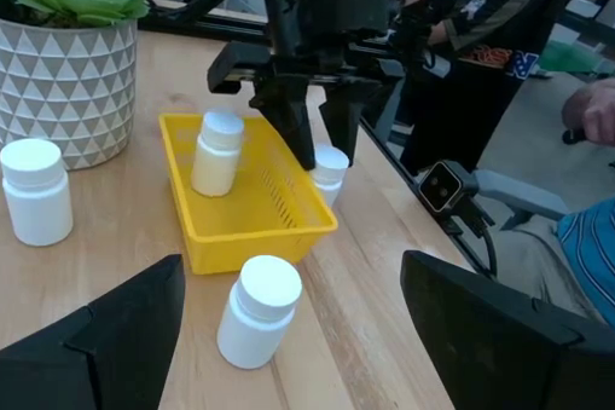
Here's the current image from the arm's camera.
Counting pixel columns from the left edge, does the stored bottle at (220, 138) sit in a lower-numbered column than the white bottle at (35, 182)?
No.
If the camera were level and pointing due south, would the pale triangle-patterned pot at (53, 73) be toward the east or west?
East.
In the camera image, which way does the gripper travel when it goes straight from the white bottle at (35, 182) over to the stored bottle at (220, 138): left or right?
Right.
